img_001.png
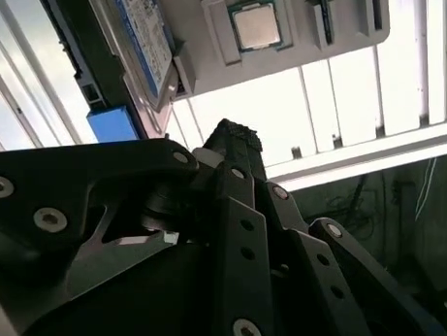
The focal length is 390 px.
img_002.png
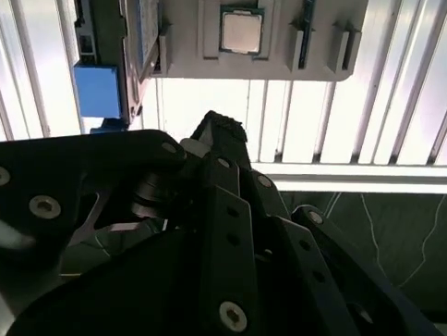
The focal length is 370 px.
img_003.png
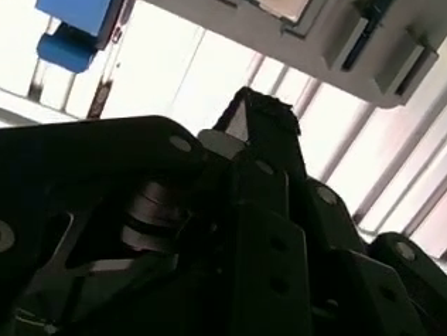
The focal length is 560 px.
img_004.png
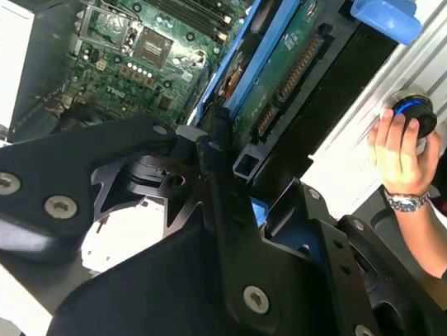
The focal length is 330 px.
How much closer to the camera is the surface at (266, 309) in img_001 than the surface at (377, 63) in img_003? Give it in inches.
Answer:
10.4 inches
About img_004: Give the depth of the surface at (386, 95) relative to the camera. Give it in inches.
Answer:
19.4 inches
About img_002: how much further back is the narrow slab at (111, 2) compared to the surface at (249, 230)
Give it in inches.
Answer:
2.5 inches
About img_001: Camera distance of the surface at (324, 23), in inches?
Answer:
11.3 inches
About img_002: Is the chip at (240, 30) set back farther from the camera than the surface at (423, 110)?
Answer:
No
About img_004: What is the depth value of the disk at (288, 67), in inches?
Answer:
4.3 inches
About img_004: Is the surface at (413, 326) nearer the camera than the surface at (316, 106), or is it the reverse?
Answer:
The surface at (413, 326)
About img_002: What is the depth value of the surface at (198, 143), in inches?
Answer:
5.4 inches
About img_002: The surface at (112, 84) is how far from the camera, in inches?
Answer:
6.8 inches
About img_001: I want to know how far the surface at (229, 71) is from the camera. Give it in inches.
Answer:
12.8 inches
